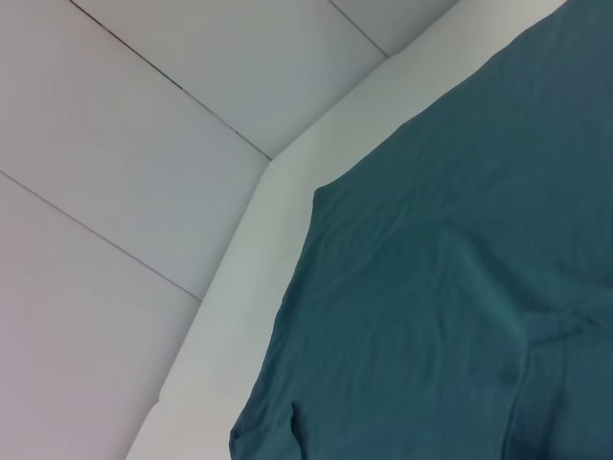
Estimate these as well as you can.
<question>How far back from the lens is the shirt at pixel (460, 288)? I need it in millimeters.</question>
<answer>About 466 mm.</answer>
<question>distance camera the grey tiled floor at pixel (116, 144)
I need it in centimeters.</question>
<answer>About 110.3 cm.</answer>
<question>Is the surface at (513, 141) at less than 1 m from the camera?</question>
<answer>Yep.</answer>
